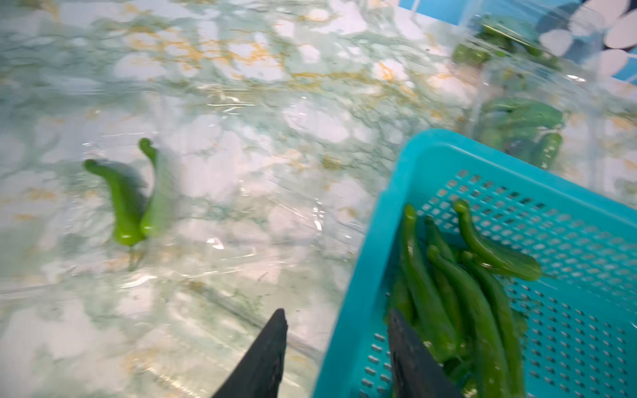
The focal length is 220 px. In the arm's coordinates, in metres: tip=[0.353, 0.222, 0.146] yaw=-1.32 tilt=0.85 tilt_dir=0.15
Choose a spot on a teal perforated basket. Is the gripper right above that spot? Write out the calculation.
Teal perforated basket: at (374, 241)
Spot straight below the gripper: (315, 303)
Gap right in the picture: about 0.030 m
Gap up in the picture: about 0.038 m
Picture right, in the arm's axes = (cos(yaw), sin(yaw)) = (cos(-1.32), sin(-1.32)) = (0.248, -0.969)
Picture up, in the arm's axes = (-sin(yaw), cos(yaw)) = (0.969, 0.248)
Move = gap right * picture right + gap up * picture up = 0.030 * (0.248, -0.969) + 0.038 * (0.969, 0.248) = (0.044, -0.020) m
Goal = tip + move = (0.353, 0.222) + (0.044, -0.020) = (0.397, 0.202) m
Length of the move = sqrt(0.044^2 + (-0.020)^2) = 0.048 m
Lined up (within 0.02 m)? 0.048 >= 0.02, so no
